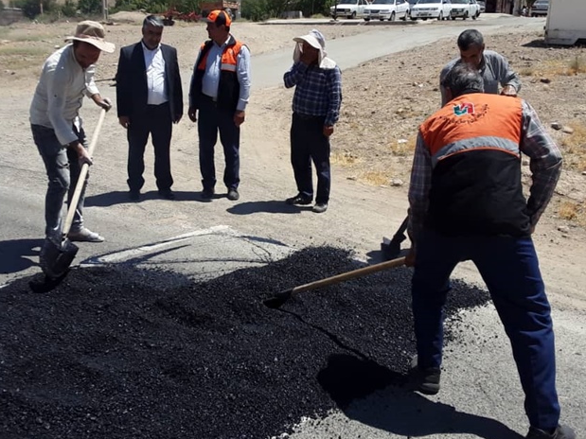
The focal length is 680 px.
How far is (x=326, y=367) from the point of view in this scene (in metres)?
3.90

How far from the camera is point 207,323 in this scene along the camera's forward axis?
13.9 feet

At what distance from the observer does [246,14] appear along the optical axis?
47.1m

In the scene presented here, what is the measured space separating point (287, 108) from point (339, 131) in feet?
7.25

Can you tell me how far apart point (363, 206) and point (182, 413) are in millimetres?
4666

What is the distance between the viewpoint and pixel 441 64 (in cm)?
1517

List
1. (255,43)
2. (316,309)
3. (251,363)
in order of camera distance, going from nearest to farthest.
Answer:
(251,363)
(316,309)
(255,43)

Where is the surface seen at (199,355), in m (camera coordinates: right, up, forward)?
(-0.53, -0.77, 3.84)

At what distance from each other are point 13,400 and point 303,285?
208 centimetres

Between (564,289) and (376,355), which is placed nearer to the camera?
(376,355)

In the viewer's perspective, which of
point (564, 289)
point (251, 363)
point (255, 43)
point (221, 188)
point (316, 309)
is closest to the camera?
point (251, 363)

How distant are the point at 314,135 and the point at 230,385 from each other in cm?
388

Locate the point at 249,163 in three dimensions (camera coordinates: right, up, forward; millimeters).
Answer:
(-619, 800, 9610)

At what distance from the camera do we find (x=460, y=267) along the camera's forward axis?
5893 millimetres

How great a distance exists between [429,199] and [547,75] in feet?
35.9

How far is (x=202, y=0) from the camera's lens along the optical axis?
46789 mm

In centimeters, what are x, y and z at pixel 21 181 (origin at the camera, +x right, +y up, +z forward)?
(-334, 47, 823)

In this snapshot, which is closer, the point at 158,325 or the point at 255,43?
the point at 158,325

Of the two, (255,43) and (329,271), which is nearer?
(329,271)

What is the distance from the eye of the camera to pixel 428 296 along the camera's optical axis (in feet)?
11.8

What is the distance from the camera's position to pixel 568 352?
14.5ft

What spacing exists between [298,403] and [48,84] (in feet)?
10.3

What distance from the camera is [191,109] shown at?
7342 millimetres
